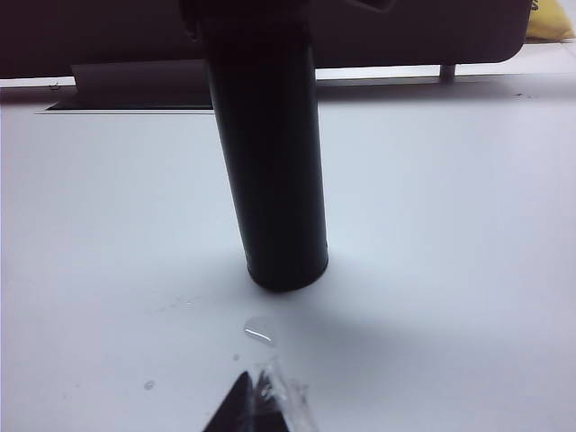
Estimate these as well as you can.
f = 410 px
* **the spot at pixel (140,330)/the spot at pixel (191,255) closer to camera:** the spot at pixel (140,330)
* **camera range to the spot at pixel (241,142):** 24 centimetres
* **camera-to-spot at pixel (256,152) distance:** 24 centimetres
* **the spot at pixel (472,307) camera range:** 27 centimetres
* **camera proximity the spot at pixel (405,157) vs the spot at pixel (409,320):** the spot at pixel (409,320)
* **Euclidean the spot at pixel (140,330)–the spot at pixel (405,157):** 32 centimetres
